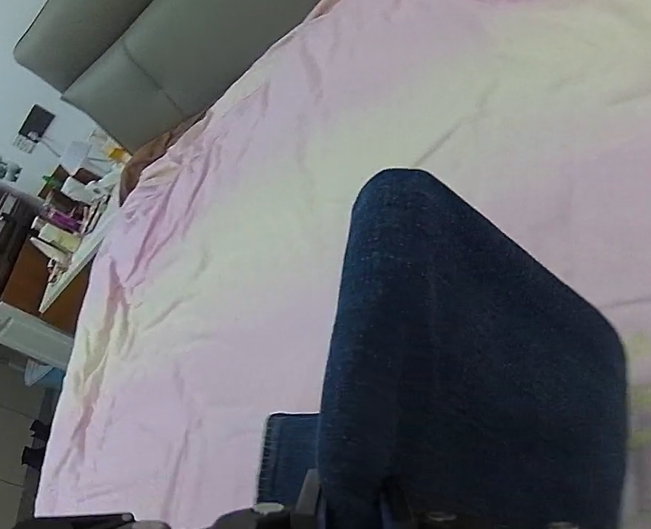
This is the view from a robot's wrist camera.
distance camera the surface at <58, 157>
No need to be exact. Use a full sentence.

Measured from the camera, the surface at <58, 157> is 177 cm away.

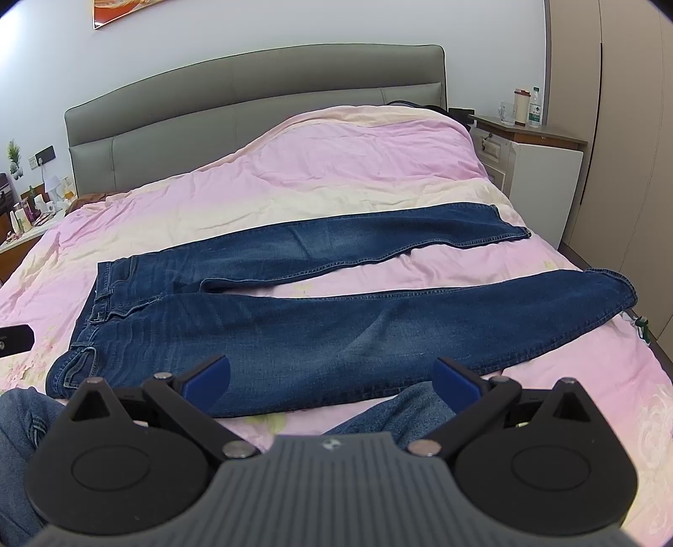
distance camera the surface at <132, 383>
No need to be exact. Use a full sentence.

Measured from the camera, the surface at <132, 383> is 37 cm away.

